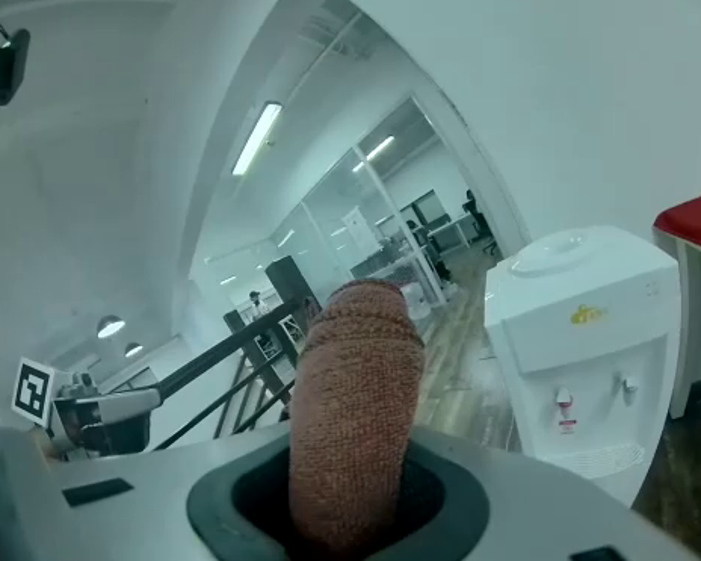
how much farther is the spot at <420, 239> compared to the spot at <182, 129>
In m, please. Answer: 2.42
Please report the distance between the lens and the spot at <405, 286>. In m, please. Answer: 2.94
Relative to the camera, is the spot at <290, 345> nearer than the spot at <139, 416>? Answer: Nope
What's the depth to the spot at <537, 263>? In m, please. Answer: 0.34
